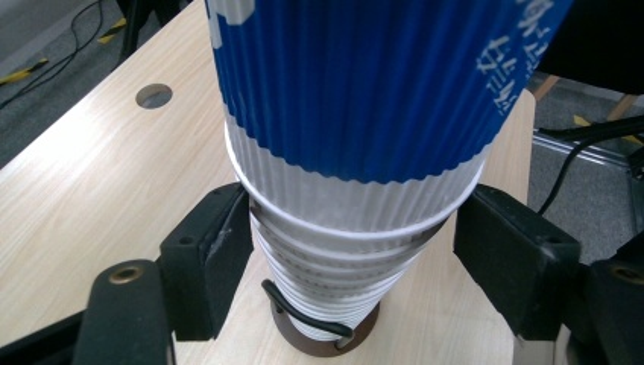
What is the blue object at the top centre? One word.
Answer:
Cup
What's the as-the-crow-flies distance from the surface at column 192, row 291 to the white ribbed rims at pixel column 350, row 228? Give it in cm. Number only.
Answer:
3.7
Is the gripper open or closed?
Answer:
Partly open, around a cup
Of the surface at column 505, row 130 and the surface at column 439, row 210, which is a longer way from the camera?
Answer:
surface at column 505, row 130
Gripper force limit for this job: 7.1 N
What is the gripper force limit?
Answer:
The gripper force limit is 7.1 N.
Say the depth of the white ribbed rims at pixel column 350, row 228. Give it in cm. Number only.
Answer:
7.7
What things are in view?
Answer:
Ribbed cups, gripper fingers, wooden table, cables, striped floor tape
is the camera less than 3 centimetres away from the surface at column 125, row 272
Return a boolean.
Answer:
False
